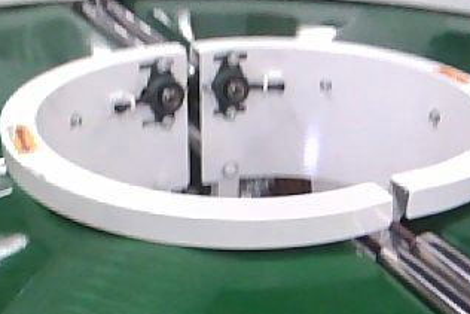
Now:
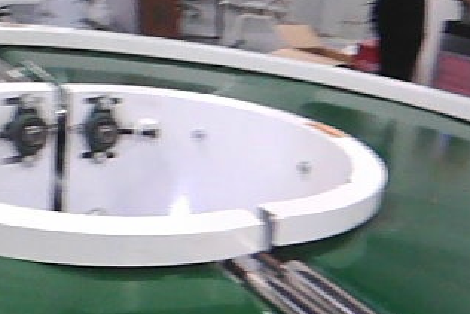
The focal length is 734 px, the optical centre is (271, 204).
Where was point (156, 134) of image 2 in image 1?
[284, 87]
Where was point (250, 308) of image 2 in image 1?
[384, 287]
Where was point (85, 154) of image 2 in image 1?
[218, 110]
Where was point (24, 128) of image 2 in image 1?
[161, 93]
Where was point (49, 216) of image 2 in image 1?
[194, 202]
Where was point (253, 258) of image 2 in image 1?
[386, 230]
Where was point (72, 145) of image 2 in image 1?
[205, 102]
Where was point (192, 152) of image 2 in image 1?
[320, 103]
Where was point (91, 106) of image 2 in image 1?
[220, 63]
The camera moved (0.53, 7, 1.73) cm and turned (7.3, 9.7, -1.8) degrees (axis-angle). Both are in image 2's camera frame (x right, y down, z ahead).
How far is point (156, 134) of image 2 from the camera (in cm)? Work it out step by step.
Match in image 1: (284, 87)
Lens distortion: small
Without the rotation = (284, 87) rotated by (-7.3, -9.7, 1.8) degrees = (162, 179)
Parallax in y = 179 - 134 = 45 px
Pixels from centre = 179 - 204 = -25 px
Depth = (focal length * move down - pixels from centre * move ahead) / parallax = (734 * 7 - (-25) * 1.73) / 45 = (5138 - (-43.25)) / 45 = 5181.25 / 45 = 115.1 cm
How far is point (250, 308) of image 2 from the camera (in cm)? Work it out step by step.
Match in image 1: (384, 287)
Lens distortion: small
Without the rotation = (384, 287) rotated by (-7.3, -9.7, 1.8) degrees = (256, 384)
Parallax in y = 384 - 308 = 76 px
Pixels from centre = 384 - 204 = 180 px
Depth = (focal length * move down - pixels from centre * move ahead) / parallax = (734 * 7 - 180 * 1.73) / 76 = (5138 - 311.4) / 76 = 4826.6 / 76 = 63.5 cm
